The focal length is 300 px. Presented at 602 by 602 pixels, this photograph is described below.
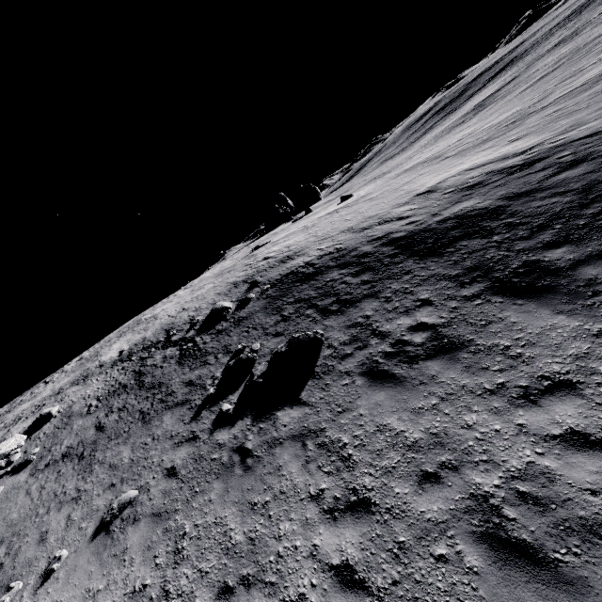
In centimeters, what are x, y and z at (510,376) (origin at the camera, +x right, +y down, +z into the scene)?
(415, 150, 596)

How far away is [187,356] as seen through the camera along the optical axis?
14742 millimetres

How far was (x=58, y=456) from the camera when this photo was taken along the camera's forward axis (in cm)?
1218

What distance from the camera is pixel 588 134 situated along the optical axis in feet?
40.0

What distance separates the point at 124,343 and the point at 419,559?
79.9 feet

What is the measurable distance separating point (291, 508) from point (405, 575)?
2.45m

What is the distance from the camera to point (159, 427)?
10773 mm

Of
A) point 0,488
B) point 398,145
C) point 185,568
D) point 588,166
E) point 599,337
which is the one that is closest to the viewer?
point 599,337

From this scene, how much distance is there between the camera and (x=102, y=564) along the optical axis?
7082 mm

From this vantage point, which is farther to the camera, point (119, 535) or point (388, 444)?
point (119, 535)

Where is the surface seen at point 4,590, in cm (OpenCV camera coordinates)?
(-759, 740, 770)

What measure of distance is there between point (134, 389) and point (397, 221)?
15.5 metres

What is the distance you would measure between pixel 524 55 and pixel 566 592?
76492 millimetres

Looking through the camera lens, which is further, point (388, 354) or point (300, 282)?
point (300, 282)

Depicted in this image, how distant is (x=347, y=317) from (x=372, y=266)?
133 inches

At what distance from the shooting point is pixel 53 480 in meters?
11.0

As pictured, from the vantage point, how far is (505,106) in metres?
29.4

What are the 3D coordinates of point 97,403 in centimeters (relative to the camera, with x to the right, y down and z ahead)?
(-1014, 508, 1498)

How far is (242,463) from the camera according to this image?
303 inches

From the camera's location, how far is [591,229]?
7883 mm

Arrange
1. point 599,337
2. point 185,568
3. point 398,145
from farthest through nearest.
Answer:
point 398,145 > point 185,568 > point 599,337

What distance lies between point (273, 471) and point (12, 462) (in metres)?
13.8
